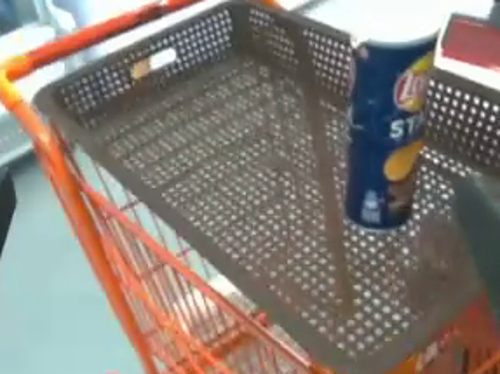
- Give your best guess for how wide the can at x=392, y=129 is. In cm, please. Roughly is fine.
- around 6 centimetres
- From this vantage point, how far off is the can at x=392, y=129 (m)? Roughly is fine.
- around 0.46 metres
